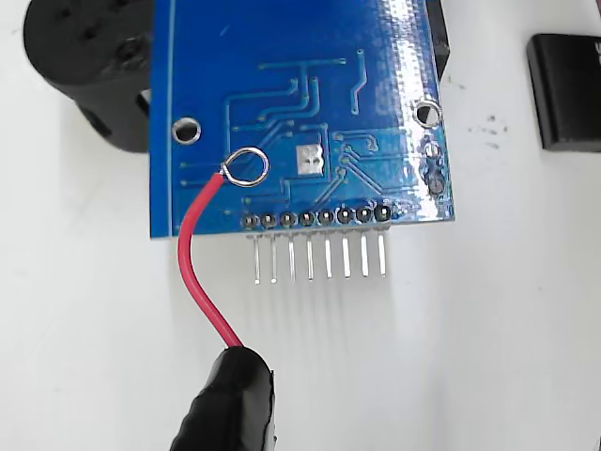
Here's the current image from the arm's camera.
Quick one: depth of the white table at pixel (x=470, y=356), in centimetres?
24.8
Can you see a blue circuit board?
yes
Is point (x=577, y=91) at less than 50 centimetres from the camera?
yes
